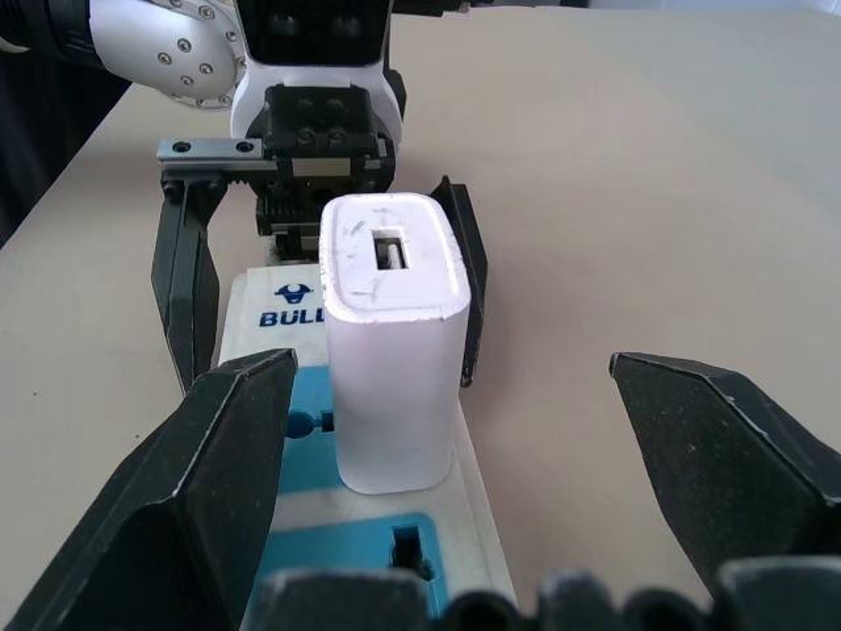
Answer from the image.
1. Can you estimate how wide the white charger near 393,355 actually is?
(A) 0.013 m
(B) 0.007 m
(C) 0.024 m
C
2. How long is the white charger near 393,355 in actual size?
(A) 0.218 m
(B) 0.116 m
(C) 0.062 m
C
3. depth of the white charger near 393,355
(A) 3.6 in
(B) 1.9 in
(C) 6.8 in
A
